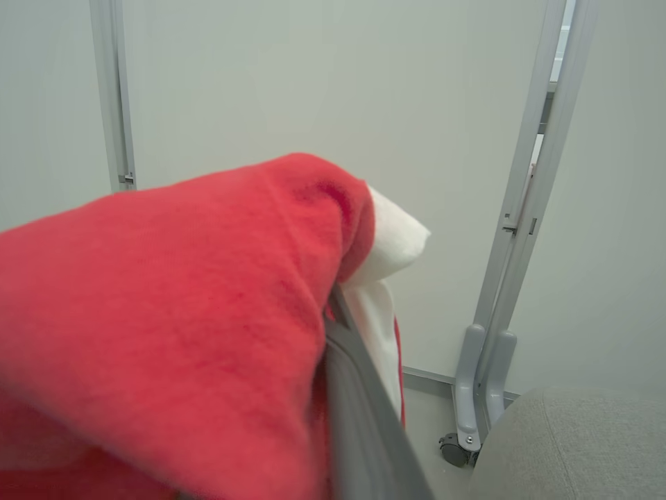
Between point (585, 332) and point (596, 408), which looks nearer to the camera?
point (596, 408)

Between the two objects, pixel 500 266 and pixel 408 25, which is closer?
pixel 408 25

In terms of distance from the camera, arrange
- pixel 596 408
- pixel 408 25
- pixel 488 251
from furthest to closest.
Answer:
pixel 488 251
pixel 408 25
pixel 596 408

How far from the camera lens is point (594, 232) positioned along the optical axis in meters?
0.725

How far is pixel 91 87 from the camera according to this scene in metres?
0.693

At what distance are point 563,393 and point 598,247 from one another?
1.276 ft

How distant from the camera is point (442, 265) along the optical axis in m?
0.813

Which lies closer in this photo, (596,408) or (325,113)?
(596,408)

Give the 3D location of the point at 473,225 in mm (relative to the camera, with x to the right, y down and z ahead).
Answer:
(299, -53, 775)

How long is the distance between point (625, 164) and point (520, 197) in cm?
18.0

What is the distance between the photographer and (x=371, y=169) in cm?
78.5

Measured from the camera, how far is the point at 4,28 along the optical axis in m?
0.643

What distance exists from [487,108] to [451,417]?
0.699 metres

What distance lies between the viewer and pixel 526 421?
458mm

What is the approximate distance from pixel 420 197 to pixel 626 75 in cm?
41.0

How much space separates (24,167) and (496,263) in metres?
1.139

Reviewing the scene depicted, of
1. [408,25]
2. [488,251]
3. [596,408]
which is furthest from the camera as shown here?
[488,251]

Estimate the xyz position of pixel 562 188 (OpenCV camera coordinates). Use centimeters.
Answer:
(44.7, -12.1, 71.7)

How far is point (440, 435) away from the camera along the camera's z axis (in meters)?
0.805

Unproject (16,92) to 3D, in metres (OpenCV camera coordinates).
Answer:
(-0.738, -0.372, 0.687)

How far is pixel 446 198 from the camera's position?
30.33 inches

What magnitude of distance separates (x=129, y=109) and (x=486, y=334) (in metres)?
1.074

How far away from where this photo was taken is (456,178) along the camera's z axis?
75.5 centimetres
